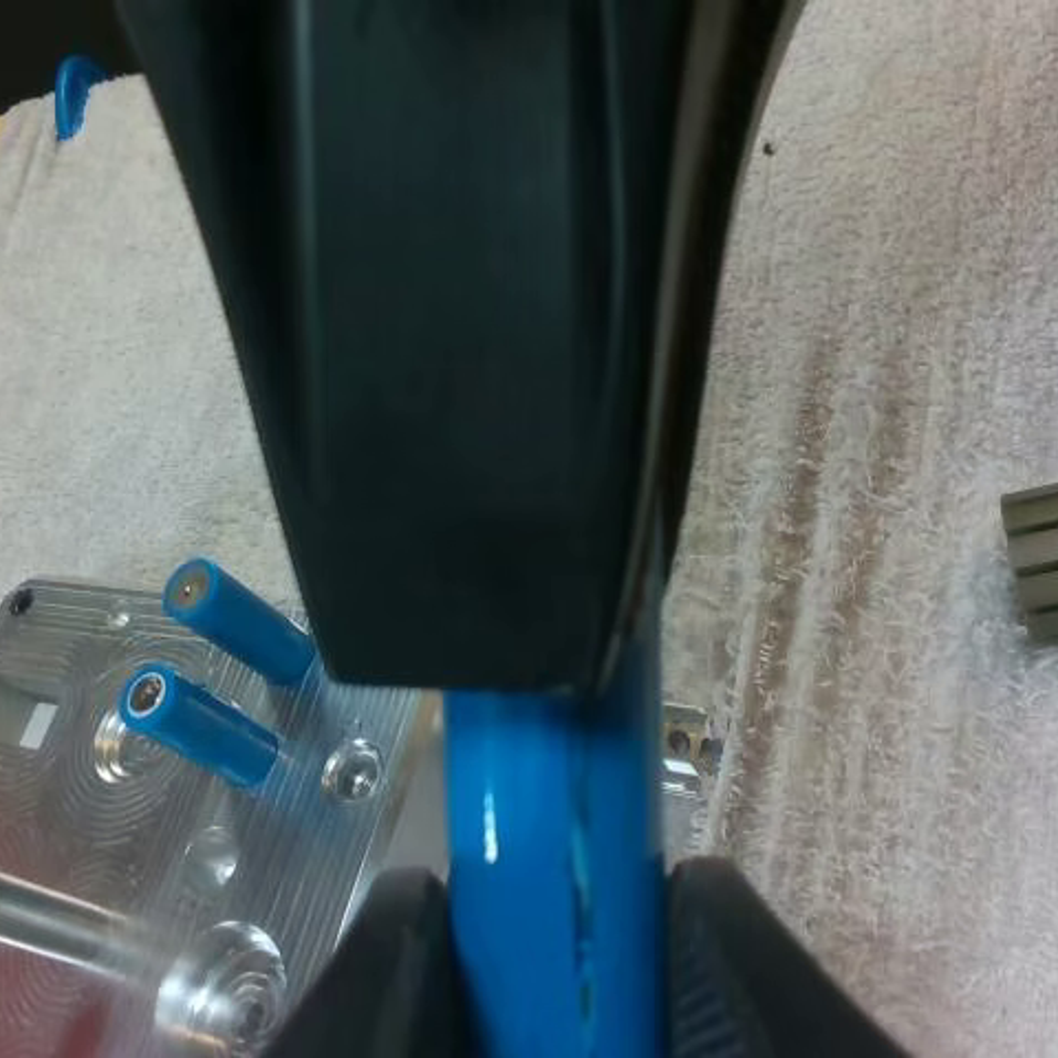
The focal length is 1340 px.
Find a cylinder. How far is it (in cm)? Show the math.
Location: (560, 823)
Opposite edges: (449, 842), (661, 836)
Span in pixels = √((661 − 449)² + (842 − 836)²) = 212 px
Physical span ≈ 1.5 cm
Depth = focal length × physical span ÷ span in pixels = 1340 × 1.5 ÷ 212 = 9.5 cm
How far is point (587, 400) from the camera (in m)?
0.09
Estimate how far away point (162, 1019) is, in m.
0.35
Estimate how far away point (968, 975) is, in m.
0.32
